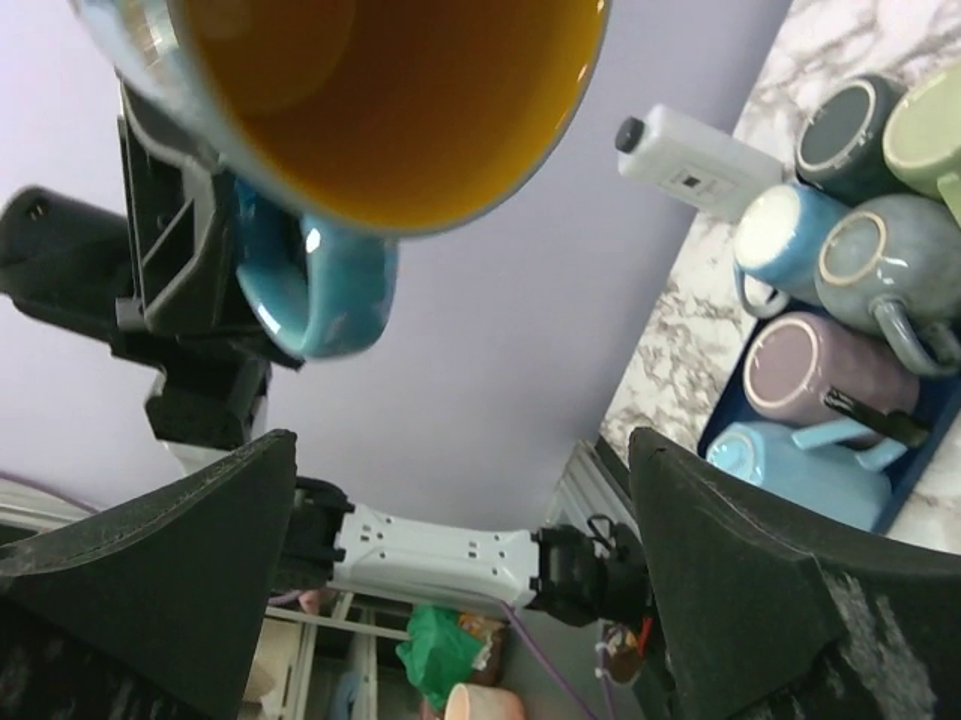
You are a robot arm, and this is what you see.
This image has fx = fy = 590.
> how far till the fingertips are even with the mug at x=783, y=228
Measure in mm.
308 millimeters.
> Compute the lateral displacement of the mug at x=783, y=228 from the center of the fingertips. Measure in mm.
Right by 251 millimeters.
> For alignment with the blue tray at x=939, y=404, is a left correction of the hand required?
Nope.
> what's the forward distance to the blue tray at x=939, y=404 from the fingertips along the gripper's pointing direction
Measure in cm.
15.2 centimeters.
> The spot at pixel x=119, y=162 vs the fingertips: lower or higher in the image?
Higher.
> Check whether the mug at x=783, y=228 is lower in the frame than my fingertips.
Nope.
